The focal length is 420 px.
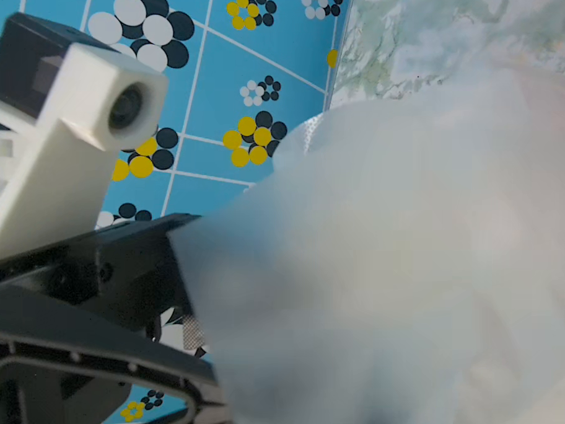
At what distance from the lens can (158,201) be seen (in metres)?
0.623

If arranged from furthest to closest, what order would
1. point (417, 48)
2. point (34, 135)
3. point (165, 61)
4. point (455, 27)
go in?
point (165, 61)
point (417, 48)
point (455, 27)
point (34, 135)

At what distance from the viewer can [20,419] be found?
15.4 centimetres

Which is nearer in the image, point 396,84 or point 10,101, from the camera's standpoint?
point 10,101

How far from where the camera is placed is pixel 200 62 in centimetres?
59.5

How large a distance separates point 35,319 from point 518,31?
0.365 m

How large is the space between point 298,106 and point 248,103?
8.0 cm

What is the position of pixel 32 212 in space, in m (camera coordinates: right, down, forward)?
(-0.094, 0.000, 0.189)

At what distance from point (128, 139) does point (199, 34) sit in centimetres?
44.6

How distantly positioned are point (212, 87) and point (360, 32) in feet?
0.713

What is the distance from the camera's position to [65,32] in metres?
0.176

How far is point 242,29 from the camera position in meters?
0.603

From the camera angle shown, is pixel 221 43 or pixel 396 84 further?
pixel 221 43

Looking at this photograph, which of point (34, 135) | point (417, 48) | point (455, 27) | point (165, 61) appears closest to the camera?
point (34, 135)

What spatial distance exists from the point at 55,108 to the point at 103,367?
8.9 centimetres

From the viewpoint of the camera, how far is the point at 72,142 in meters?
0.183

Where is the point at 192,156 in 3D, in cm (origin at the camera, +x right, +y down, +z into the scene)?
(-11.6, -7.4, 62.4)

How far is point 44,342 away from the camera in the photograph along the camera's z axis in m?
0.138

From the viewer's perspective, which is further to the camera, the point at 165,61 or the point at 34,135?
the point at 165,61

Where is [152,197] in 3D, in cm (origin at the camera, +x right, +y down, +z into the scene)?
(-16.7, -2.0, 61.9)

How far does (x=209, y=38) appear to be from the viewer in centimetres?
59.1

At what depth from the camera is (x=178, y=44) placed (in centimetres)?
58.0

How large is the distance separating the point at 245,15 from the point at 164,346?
0.545 metres
